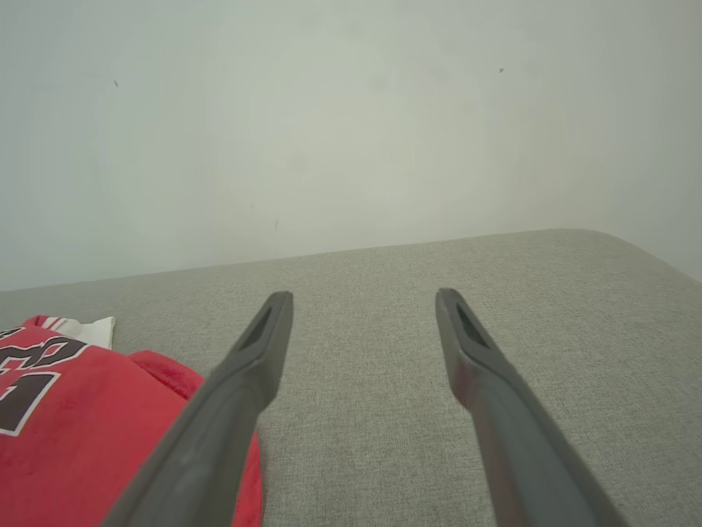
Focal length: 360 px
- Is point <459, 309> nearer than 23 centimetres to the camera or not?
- Yes.
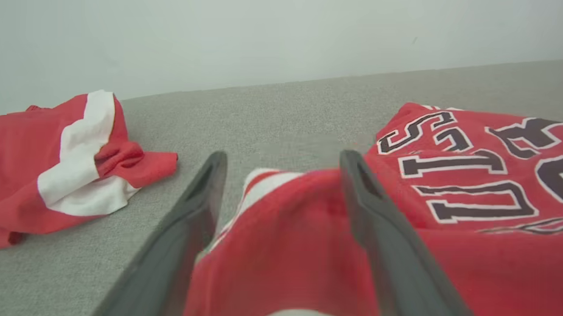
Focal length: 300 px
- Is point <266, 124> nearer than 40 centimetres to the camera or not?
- Yes.
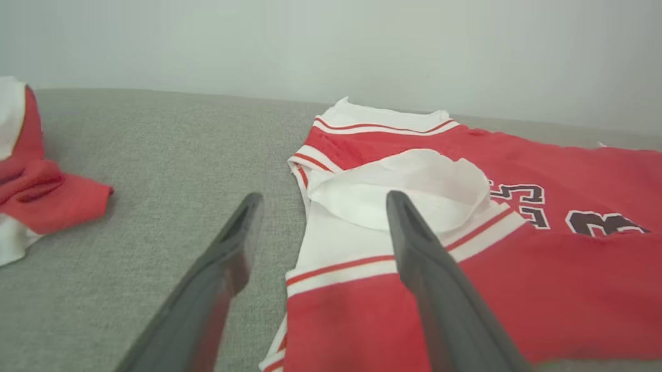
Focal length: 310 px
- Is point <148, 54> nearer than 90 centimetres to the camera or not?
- Yes.
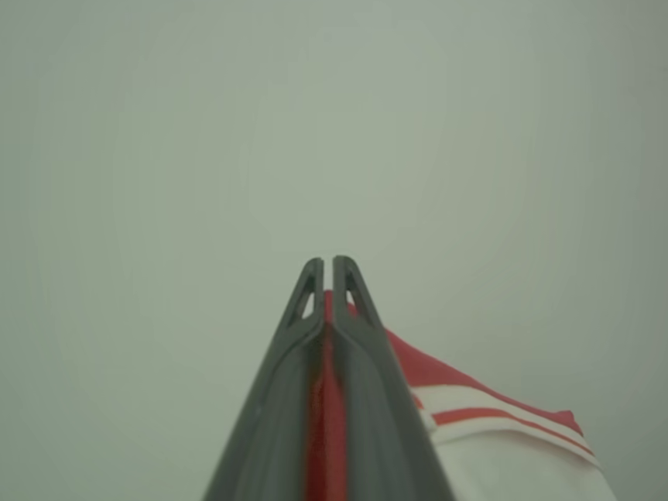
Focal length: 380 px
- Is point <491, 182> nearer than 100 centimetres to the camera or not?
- Yes.
